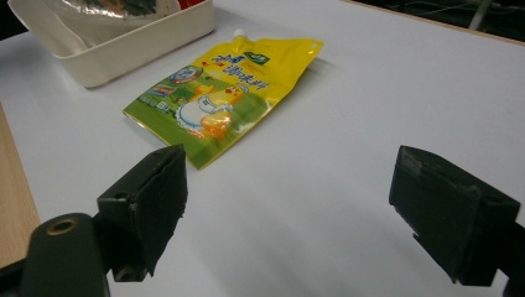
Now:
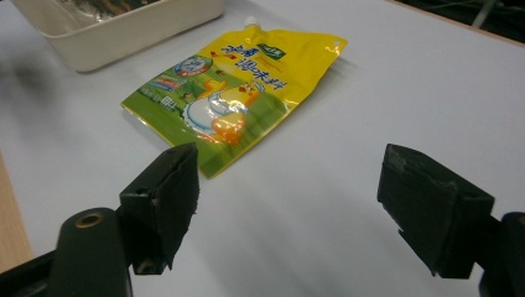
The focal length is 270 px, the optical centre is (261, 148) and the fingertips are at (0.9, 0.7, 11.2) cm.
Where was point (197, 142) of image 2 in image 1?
[186, 142]
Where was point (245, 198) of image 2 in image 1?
[236, 191]
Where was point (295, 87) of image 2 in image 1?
[276, 86]
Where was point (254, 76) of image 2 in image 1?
[239, 79]
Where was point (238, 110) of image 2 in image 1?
[224, 109]
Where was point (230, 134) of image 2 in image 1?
[217, 129]
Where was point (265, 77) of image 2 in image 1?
[249, 79]
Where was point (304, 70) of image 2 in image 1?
[285, 71]
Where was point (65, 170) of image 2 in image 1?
[73, 170]
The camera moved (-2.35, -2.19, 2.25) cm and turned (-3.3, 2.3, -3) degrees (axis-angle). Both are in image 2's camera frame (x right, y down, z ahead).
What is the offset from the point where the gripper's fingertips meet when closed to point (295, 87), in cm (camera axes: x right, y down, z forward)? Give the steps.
Same point in image 1: (276, 86)
Lens distortion: small
Corrected for the turn = (276, 86) rotated by (3.3, -2.3, 3) degrees = (269, 70)
Shift in x = 269 - 295 = -26 px
Pixels from centre = 269 - 261 = 8 px
Depth = (focal length × move right - pixels from centre × move ahead) / shift = (270 × (-2.35) - 8 × 2.25) / (-26) = (-634.5 - 18) / (-26) = -652.5 / (-26) = 25.1 cm
Right of the camera = (x - centre x) × depth / focal length = (295 - 261) × 25.1 / 270 = 3.2 cm
Down from the camera = (y - centre y) × depth / focal length = (87 - 148) × 25.1 / 270 = -5.7 cm
Offset = (right, down, depth) - fingertips = (3.2, -5.7, 25.1) - (0.9, 0.7, 11.2) = (2.3, -6.4, 13.9) cm
If I closed now, would that point be between the fingertips? no
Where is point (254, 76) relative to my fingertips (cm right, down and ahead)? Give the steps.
Same point in image 1: (239, 79)
Lens distortion: small
Corrected for the turn = (239, 79) rotated by (3.3, -2.3, 3) degrees = (232, 60)
Shift in x = 232 - 254 = -22 px
Pixels from centre = 232 - 261 = -29 px
Depth = (focal length × move right - pixels from centre × move ahead) / shift = (270 × (-2.35) - (-29) × 2.25) / (-22) = (-634.5 - (-65.25)) / (-22) = -569.25 / (-22) = 25.9 cm
Right of the camera = (x - centre x) × depth / focal length = (254 - 261) × 25.9 / 270 = -0.7 cm
Down from the camera = (y - centre y) × depth / focal length = (76 - 148) × 25.9 / 270 = -6.9 cm
Offset = (right, down, depth) - fingertips = (-0.7, -6.9, 25.9) - (0.9, 0.7, 11.2) = (-1.6, -7.6, 14.7) cm
If I closed now, would that point be between the fingertips? no
